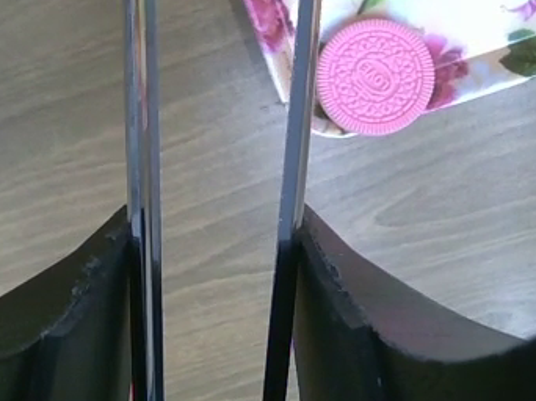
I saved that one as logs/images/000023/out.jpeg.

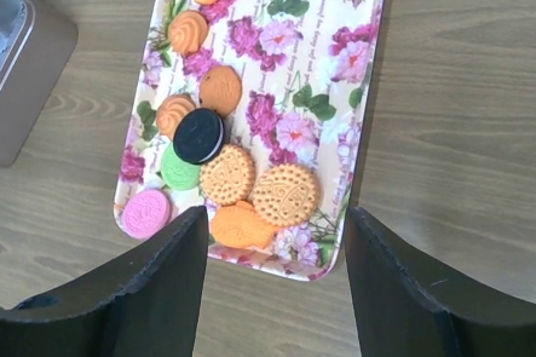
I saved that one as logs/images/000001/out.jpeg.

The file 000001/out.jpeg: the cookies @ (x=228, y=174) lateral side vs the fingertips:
Left.
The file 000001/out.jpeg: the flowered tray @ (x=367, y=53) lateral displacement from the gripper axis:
Right: 7 cm.
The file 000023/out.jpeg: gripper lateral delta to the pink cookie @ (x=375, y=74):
Right: 6 cm.
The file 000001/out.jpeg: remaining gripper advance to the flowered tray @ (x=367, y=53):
20 cm.
